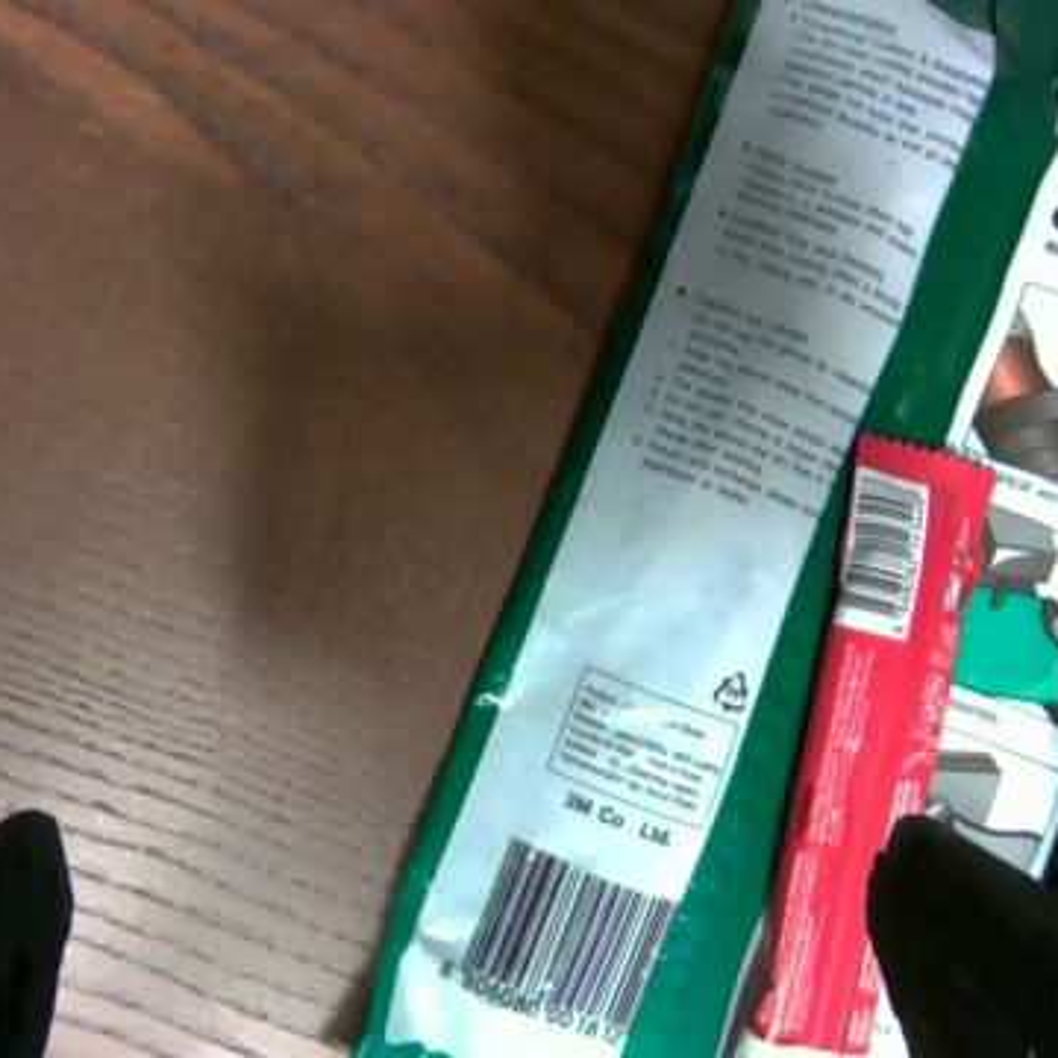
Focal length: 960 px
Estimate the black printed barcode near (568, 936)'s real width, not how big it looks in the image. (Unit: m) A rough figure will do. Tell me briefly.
Close to 0.03 meters.

